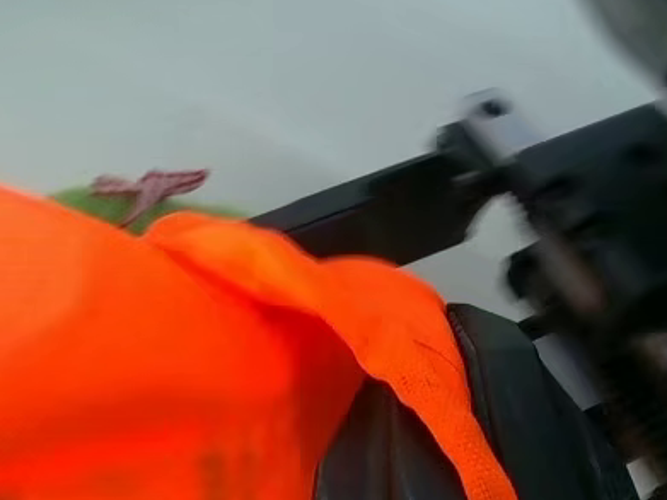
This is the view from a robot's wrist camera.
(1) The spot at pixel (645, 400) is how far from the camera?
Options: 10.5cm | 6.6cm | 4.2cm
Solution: 10.5cm
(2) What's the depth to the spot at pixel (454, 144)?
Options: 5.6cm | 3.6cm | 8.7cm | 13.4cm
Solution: 13.4cm
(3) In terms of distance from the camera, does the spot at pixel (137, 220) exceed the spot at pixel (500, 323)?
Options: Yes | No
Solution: Yes
